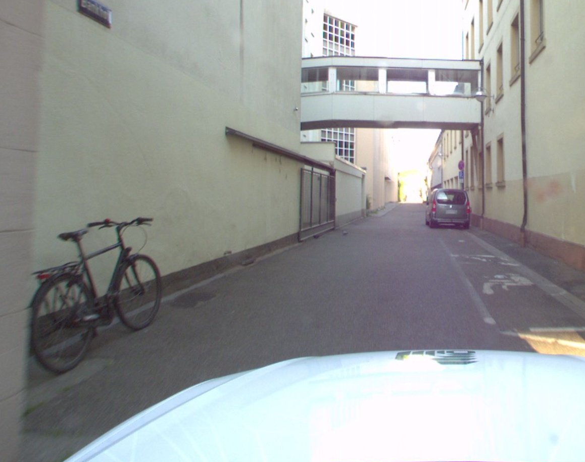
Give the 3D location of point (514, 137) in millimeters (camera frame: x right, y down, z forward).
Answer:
(6410, -2614, 12999)

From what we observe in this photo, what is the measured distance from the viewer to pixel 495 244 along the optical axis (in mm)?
13725

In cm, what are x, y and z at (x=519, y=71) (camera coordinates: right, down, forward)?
(634, -439, 1237)

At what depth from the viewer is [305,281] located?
814cm

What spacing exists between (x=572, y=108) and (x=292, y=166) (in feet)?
23.5

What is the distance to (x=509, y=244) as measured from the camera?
13.3m

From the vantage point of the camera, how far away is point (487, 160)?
18.3 metres

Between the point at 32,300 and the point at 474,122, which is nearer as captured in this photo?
the point at 32,300

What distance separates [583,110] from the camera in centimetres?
719

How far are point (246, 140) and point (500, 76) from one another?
10.7m

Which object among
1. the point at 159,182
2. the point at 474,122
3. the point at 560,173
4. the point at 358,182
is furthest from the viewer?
the point at 358,182

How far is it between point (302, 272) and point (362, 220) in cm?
1940

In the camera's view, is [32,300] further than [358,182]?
No

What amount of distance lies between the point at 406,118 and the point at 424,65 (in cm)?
235

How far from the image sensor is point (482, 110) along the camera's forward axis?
18863 millimetres

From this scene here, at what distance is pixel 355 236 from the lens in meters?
17.0

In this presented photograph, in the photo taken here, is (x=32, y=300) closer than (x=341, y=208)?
Yes

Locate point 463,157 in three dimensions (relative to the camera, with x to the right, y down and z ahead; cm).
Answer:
(997, -409, 2693)

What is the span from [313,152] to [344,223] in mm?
4254

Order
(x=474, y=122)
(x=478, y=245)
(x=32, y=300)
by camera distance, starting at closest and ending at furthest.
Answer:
(x=32, y=300), (x=478, y=245), (x=474, y=122)

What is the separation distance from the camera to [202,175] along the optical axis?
7.76m

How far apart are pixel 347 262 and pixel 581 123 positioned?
527cm

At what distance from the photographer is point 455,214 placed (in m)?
20.5
